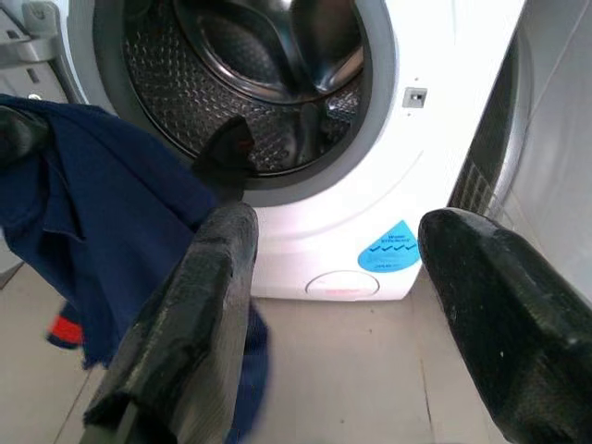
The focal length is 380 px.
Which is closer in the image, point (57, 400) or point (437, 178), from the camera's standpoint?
point (437, 178)

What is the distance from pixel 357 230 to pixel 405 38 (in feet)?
0.847

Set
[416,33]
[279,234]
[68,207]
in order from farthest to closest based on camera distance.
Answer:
[279,234]
[416,33]
[68,207]

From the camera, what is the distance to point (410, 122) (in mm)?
413

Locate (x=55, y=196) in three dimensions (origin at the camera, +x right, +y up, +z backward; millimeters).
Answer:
(-132, 9, -203)

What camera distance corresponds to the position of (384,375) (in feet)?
2.015

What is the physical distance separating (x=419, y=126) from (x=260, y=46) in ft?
1.416

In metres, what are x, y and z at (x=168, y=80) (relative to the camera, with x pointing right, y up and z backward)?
(-0.208, 0.218, -0.607)

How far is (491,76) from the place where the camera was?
0.370m

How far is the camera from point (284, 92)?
0.716m

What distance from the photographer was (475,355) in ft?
0.236

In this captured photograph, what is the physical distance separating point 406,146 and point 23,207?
369 mm

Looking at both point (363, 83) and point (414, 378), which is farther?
point (414, 378)

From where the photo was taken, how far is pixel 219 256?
67 mm

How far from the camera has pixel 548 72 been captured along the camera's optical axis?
1.477 ft

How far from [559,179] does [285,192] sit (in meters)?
0.334

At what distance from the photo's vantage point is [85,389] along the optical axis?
61.7cm

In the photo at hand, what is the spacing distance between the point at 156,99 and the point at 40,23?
7.89 inches

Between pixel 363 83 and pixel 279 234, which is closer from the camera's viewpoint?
pixel 363 83

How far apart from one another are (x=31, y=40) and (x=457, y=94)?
430 mm

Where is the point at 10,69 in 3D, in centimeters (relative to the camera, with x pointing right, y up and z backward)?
(-28.2, 14.2, -36.8)

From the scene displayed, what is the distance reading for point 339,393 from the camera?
593 millimetres

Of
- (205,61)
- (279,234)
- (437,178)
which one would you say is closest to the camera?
(437,178)
